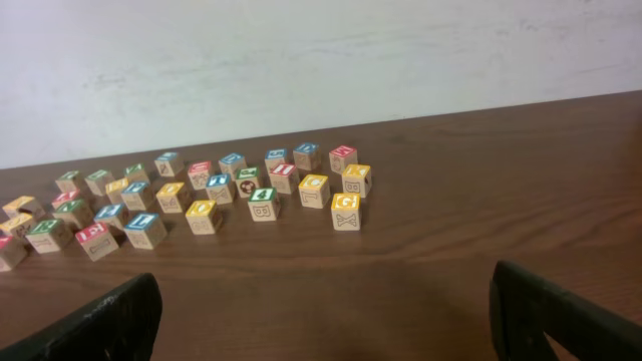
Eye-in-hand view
### Which way, right or left in the camera's view, would the wooden block seen at <346, 210> move if kicked on the side turned toward the wooden cube seen at <50, 236>?
right

### When shrinking the frame from the left edge only, which survives the crop longest, the wooden cube seen at <50, 236> or the wooden block seen at <346, 210>?
the wooden block

